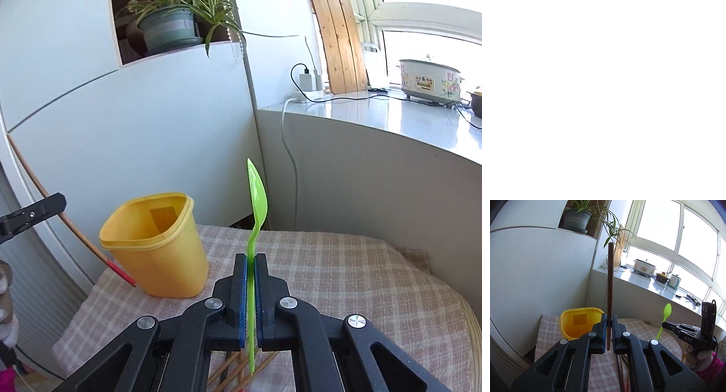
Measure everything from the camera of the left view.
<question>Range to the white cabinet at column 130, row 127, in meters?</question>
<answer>0.428 m.</answer>
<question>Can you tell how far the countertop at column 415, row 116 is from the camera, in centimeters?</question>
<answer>35.5 cm.</answer>
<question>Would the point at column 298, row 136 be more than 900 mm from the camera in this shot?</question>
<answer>No.</answer>
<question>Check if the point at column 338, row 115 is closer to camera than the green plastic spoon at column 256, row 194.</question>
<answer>No.</answer>
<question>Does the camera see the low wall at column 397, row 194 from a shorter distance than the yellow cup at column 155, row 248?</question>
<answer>No.</answer>
